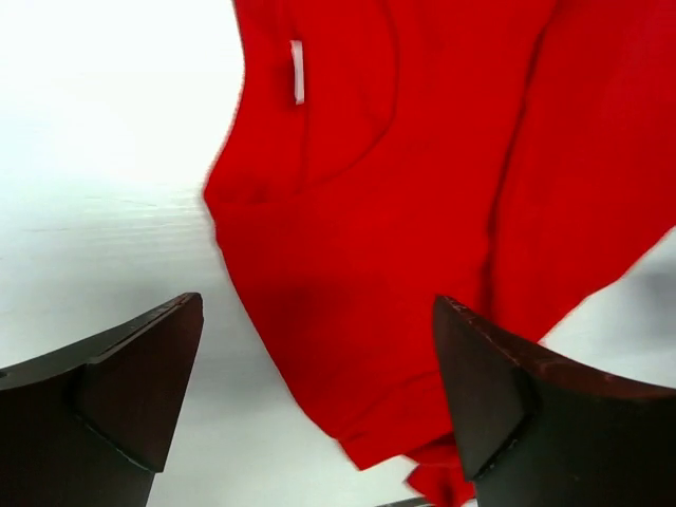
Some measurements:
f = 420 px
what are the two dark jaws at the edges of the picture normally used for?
they're used for gripping and picking things up.
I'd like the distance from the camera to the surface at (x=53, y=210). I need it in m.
About 0.212 m from the camera.
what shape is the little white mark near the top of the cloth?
it's a thin, narrow upright rectangle.
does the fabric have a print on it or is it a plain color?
plain, solid red
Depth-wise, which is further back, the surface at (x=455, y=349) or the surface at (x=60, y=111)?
My answer is the surface at (x=60, y=111).
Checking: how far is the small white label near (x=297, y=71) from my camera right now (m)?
Close to 0.222 m.
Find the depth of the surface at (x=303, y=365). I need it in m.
I'd estimate 0.264 m.
